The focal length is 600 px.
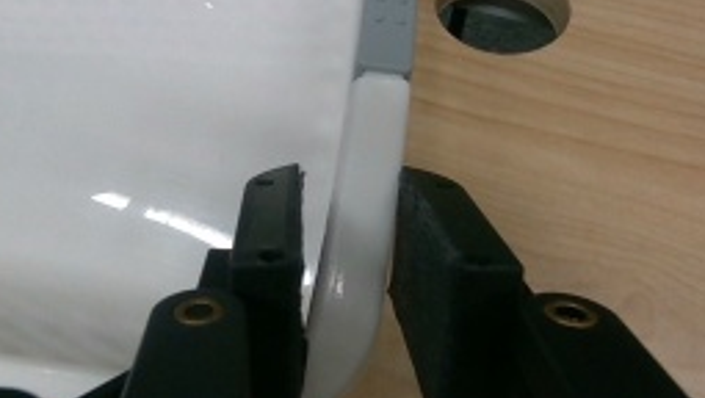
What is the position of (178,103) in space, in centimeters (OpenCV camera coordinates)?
(-6.4, -3.5, 21.4)

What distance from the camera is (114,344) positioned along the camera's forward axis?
0.568ft

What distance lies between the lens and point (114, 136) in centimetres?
20.8

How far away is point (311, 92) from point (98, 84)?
8.2cm

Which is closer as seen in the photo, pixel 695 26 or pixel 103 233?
pixel 103 233

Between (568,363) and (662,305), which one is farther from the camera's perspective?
(662,305)

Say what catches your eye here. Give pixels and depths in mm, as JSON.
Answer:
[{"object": "table", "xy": [504, 4], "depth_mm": 260}]

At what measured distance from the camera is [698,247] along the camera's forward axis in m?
0.19

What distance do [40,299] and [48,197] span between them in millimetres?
37

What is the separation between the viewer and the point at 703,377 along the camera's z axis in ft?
0.56

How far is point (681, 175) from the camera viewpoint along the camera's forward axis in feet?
0.65

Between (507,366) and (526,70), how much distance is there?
0.526 feet

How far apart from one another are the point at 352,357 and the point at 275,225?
1.05 inches

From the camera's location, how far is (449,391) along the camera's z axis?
81 mm

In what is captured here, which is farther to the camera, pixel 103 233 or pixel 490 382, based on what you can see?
pixel 103 233

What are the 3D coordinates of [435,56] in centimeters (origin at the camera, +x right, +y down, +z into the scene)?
(3.0, -5.2, 22.3)

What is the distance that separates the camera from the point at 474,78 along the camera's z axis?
218 millimetres

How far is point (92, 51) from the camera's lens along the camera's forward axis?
0.23 metres
